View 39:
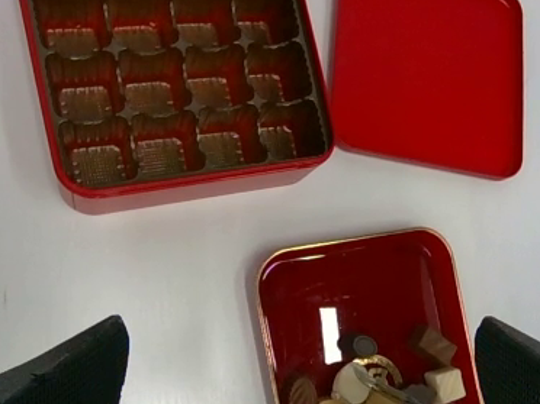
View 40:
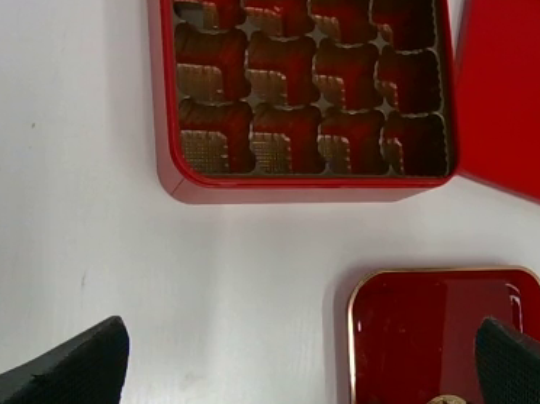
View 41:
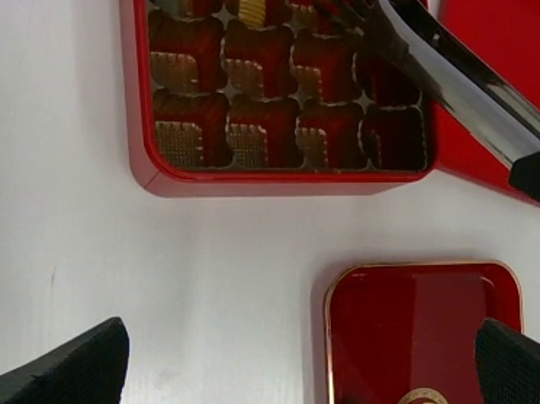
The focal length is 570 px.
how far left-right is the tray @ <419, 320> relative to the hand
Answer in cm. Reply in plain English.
It's 8 centimetres to the right.
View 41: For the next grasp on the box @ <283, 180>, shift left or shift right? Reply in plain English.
Pretty sure it's left.
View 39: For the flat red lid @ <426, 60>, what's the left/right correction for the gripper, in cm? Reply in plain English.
For the flat red lid @ <426, 60>: 10 centimetres to the right.
